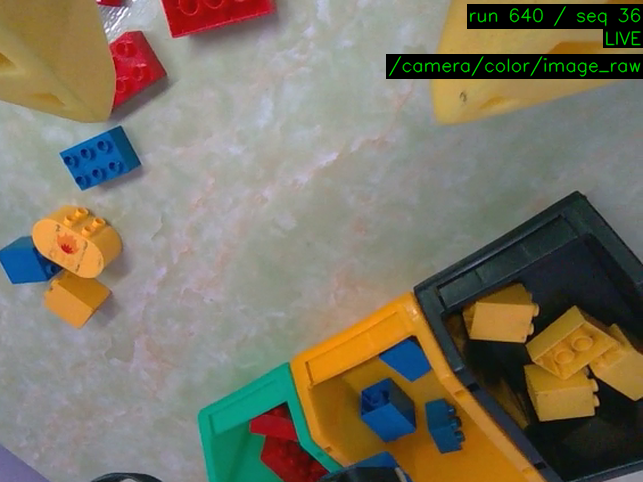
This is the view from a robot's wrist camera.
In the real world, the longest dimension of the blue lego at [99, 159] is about 5.1 cm.
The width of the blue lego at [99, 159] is 3.2 cm.
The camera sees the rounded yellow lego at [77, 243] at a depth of 35.6 cm.
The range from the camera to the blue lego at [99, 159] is 33.0 cm.
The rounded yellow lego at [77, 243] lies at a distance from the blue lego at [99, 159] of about 7.2 cm.
